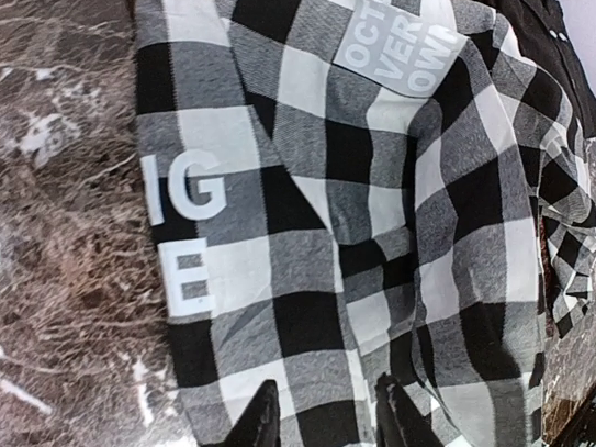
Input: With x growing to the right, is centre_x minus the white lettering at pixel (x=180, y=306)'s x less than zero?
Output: no
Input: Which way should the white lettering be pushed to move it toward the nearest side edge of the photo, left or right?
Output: left
